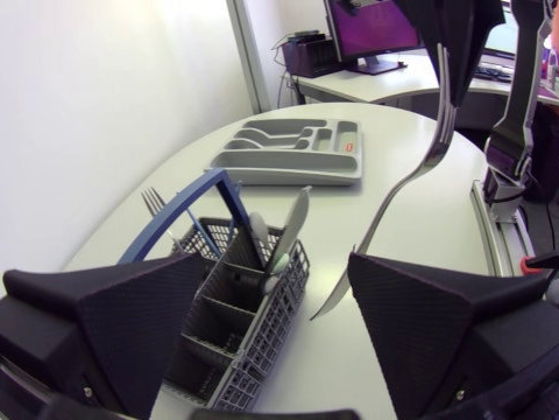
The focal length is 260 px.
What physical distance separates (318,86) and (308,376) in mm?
1209

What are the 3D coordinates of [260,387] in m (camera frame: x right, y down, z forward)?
(-0.021, 0.212, 0.263)

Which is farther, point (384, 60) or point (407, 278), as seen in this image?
point (384, 60)

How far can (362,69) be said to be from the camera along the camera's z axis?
1258mm

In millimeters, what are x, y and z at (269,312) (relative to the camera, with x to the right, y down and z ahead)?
(-9, 101, 248)

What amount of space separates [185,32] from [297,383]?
1133 millimetres

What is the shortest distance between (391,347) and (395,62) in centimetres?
167.5

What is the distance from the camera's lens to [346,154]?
0.567 meters

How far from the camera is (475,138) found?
1.793 meters

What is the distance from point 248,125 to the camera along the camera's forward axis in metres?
0.792

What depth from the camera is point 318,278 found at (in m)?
0.391

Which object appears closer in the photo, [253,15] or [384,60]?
[253,15]

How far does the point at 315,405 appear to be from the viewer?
0.248 metres

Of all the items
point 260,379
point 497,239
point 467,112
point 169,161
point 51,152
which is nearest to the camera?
point 260,379

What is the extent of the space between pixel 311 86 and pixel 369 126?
0.622 meters

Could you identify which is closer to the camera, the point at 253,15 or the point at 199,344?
the point at 199,344

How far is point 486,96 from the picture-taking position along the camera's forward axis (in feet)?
5.233

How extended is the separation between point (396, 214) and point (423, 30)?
401 millimetres

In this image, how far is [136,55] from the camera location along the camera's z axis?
25.61 inches

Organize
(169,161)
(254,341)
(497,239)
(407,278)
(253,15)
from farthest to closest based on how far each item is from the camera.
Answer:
(253,15) > (169,161) > (497,239) > (254,341) > (407,278)

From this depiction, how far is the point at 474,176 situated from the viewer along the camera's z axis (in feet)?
1.562

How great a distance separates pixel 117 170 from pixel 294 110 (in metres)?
0.661

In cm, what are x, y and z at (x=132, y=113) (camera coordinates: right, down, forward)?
(-46.1, -29.3, 69.3)
